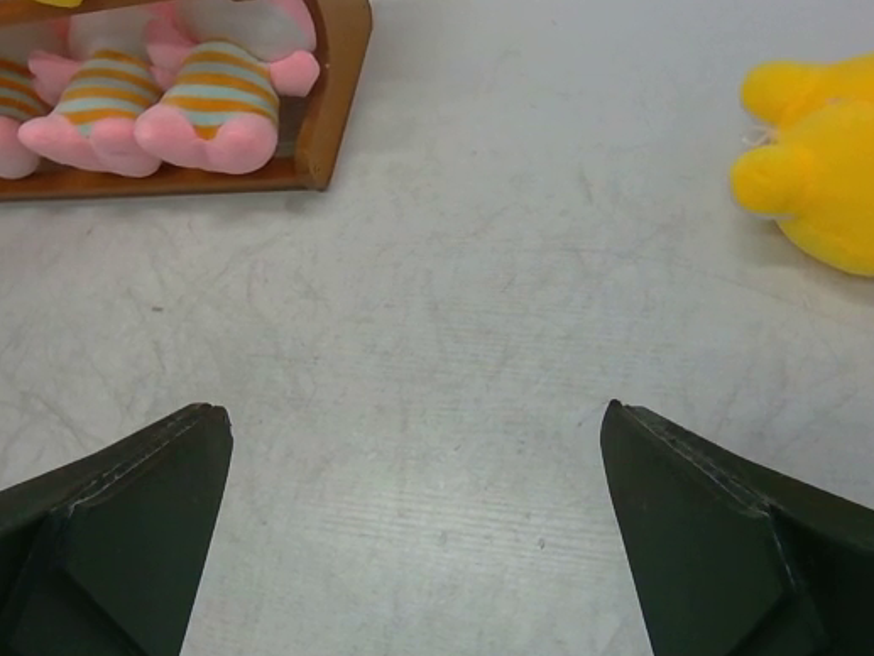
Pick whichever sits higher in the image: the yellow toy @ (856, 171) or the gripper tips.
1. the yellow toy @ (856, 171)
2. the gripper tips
1

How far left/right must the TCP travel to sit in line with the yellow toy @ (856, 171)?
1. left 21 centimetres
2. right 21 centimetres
2

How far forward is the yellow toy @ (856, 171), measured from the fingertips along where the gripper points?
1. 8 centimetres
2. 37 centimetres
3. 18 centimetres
3

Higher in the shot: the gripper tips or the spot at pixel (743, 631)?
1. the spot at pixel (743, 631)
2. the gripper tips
2

